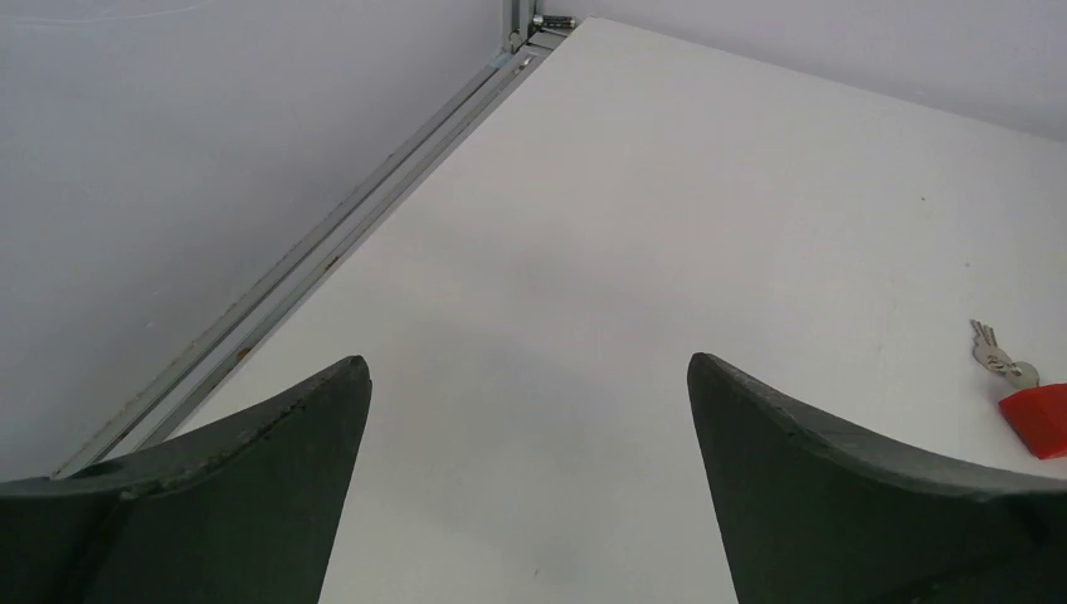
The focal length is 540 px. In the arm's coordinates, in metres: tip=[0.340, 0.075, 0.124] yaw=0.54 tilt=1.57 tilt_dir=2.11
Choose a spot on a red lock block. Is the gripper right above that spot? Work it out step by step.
Red lock block: at (1034, 408)
Where the gripper would land: (523, 509)
Error right in the picture ≈ 0.246 m
Error up in the picture ≈ 0.043 m
Picture right, in the arm's axes = (cos(yaw), sin(yaw)) = (cos(0.54), sin(0.54)) = (0.858, 0.514)
Picture up, in the arm's axes = (-sin(yaw), cos(yaw)) = (-0.514, 0.858)
Move = error right * picture right + error up * picture up = 0.246 * (0.858, 0.514) + 0.043 * (-0.514, 0.858) = (0.189, 0.163) m
Goal = tip + move = (0.340, 0.075) + (0.189, 0.163) = (0.529, 0.238) m
Length of the move = sqrt(0.189^2 + 0.163^2) = 0.250 m
Lined up (within 0.02 m)? 0.250 >= 0.02, so no
